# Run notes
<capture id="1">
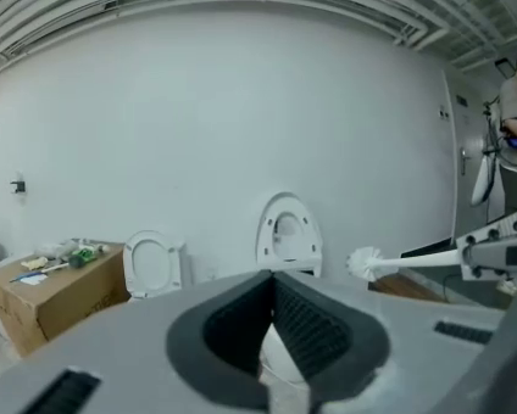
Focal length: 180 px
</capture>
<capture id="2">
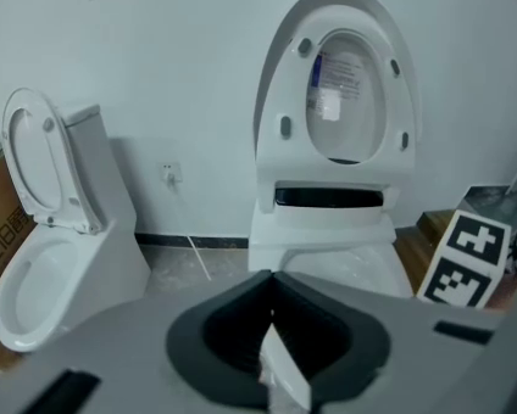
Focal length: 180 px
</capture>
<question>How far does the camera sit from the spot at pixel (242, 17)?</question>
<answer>approx. 32.1 cm</answer>
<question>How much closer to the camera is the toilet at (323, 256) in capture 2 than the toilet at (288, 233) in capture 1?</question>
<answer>64.7 cm</answer>
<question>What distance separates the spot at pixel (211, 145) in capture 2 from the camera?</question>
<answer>approx. 56.6 cm</answer>
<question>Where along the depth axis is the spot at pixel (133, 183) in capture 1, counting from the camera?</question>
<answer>approx. 116.2 cm</answer>
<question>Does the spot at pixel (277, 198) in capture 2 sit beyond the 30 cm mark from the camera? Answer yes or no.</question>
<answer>yes</answer>
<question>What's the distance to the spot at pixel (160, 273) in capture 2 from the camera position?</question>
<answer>approx. 80.9 cm</answer>
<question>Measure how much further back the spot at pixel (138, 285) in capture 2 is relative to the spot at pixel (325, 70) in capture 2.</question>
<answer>approx. 33.3 cm</answer>
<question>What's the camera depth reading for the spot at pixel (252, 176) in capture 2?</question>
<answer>approx. 64.6 cm</answer>
